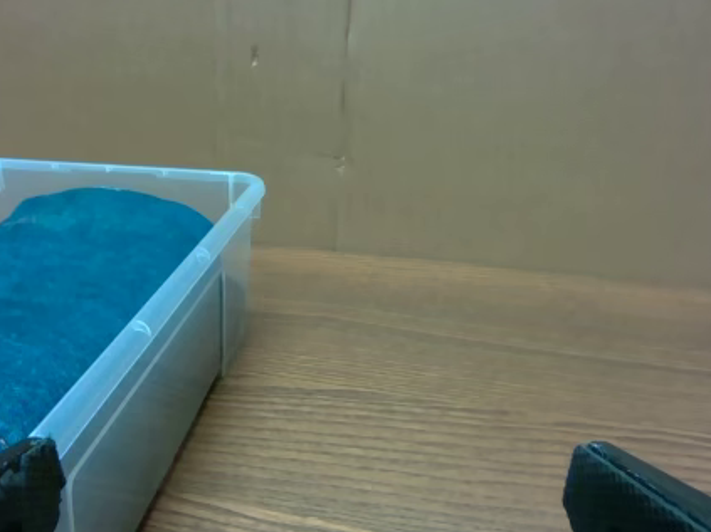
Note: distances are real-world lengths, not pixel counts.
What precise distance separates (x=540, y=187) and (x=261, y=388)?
0.376m

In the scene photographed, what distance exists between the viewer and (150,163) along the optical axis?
0.640m

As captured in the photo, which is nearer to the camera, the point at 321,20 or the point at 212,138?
the point at 321,20

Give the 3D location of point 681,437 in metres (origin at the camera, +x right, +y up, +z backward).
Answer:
(0.222, -0.118, -0.389)

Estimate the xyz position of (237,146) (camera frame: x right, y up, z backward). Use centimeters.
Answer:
(-13.6, 13.7, -62.0)

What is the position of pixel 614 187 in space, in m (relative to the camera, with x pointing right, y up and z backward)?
(0.270, 0.083, -0.593)

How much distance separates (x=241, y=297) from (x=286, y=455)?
0.138 m

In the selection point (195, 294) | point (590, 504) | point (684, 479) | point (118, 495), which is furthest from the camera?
point (684, 479)

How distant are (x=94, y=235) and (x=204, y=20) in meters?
0.334

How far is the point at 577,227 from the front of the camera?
61.3 cm

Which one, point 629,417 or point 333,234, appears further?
point 333,234

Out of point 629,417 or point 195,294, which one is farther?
point 629,417

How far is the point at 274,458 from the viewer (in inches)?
13.45

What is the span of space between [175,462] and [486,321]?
1.003 feet

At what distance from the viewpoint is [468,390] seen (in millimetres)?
421

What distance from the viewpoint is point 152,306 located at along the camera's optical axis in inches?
9.58

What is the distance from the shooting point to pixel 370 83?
58.0cm

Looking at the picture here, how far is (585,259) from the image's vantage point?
0.625 meters

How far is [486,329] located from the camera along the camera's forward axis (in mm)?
504

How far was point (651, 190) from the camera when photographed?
0.591 metres

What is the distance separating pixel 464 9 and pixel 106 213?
1.298 ft

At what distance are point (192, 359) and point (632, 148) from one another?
19.26 inches

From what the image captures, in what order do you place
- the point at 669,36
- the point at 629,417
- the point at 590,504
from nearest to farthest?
the point at 590,504 → the point at 629,417 → the point at 669,36
